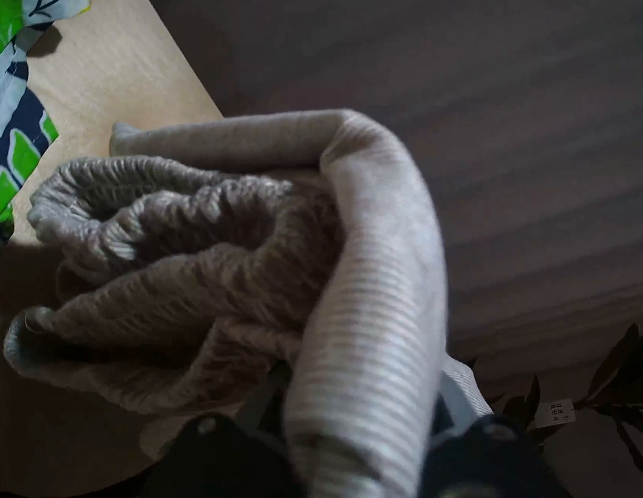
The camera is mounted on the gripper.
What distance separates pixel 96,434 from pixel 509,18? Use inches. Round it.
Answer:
The Euclidean distance from pixel 96,434 to pixel 509,18 measures 36 in.
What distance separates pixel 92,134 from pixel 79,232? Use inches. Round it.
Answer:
The Euclidean distance from pixel 92,134 to pixel 79,232 measures 6 in.
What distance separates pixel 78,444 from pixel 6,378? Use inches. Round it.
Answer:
The Euclidean distance from pixel 78,444 to pixel 6,378 measures 2 in.
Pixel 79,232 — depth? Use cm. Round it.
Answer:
Pixel 79,232 appears at a camera distance of 12 cm.
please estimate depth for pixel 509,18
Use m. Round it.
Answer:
The distance between the lens and pixel 509,18 is 0.69 m.
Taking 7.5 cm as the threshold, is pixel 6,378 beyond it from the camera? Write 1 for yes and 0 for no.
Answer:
1
